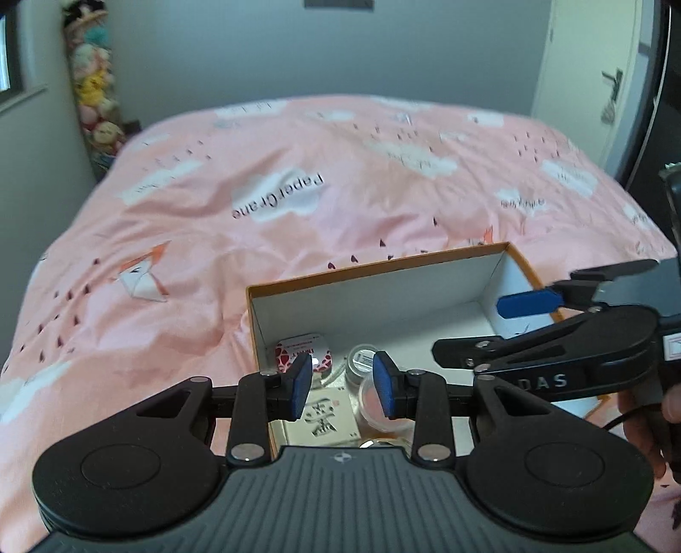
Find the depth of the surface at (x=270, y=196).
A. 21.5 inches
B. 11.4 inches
A. 21.5 inches
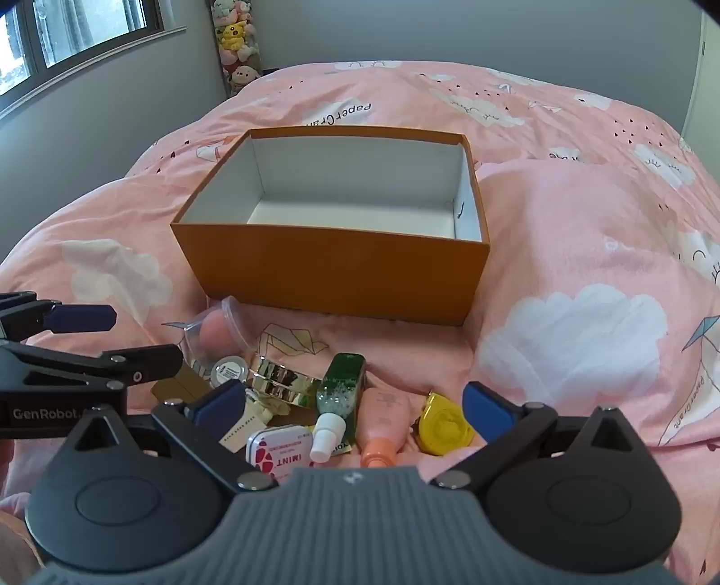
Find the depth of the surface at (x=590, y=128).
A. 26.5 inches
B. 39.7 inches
A. 26.5 inches
